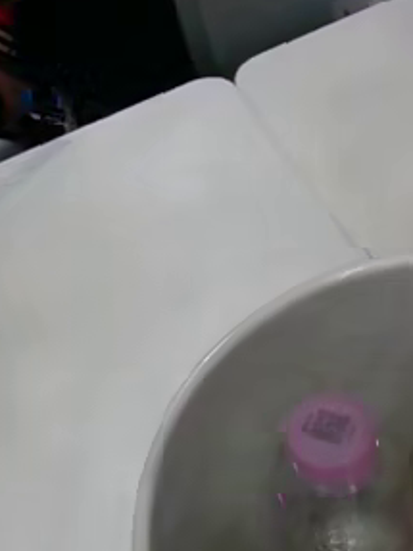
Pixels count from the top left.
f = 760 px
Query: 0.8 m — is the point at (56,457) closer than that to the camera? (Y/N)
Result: Y
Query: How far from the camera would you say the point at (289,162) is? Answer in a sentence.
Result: The camera sees the point at (289,162) at a depth of 0.690 m.
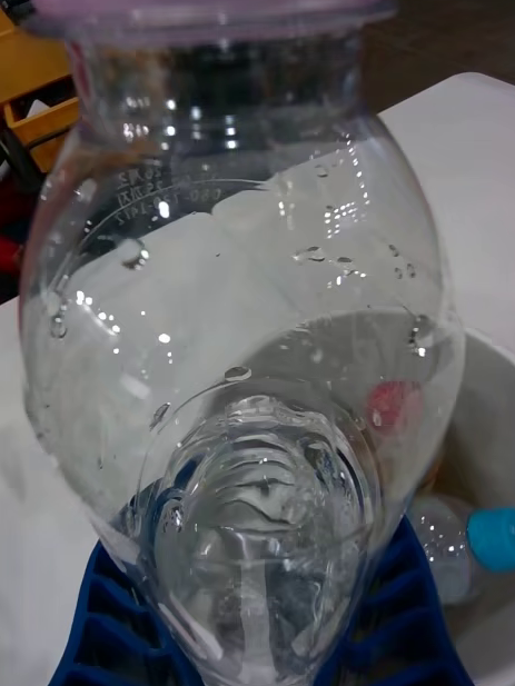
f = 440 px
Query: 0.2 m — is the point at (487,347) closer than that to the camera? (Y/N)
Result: N
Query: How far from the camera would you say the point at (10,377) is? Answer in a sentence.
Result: The camera sees the point at (10,377) at a depth of 0.627 m.
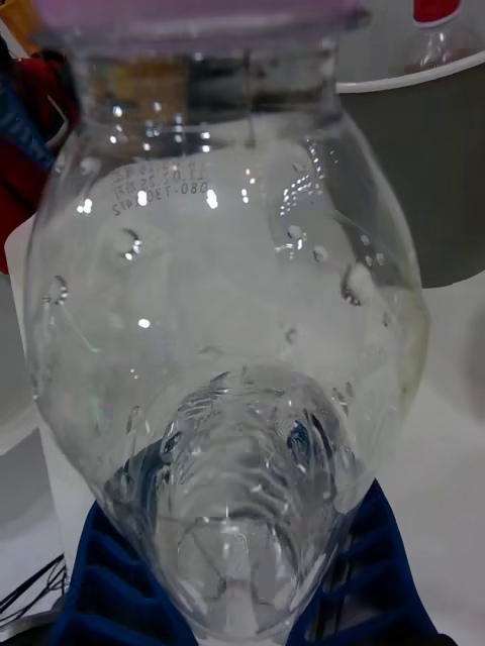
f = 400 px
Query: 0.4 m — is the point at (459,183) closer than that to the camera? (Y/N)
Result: Y
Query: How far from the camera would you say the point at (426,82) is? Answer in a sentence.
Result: The camera sees the point at (426,82) at a depth of 0.210 m.
